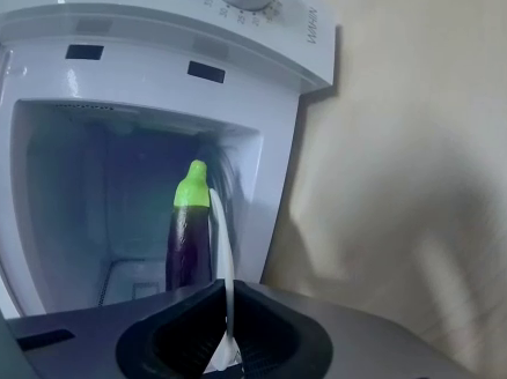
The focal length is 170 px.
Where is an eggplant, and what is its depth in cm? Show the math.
Location: (188, 246)
Opposite edges: (170, 224), (207, 224)
Span in the image = 207 - 170 = 37 px
Real span ~ 3.0 cm
Depth = focal length * real span / span in the image = 170 * 3.0 / 37 = 13.8 cm
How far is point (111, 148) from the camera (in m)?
0.301
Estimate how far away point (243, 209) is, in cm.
15.5
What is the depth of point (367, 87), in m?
0.096
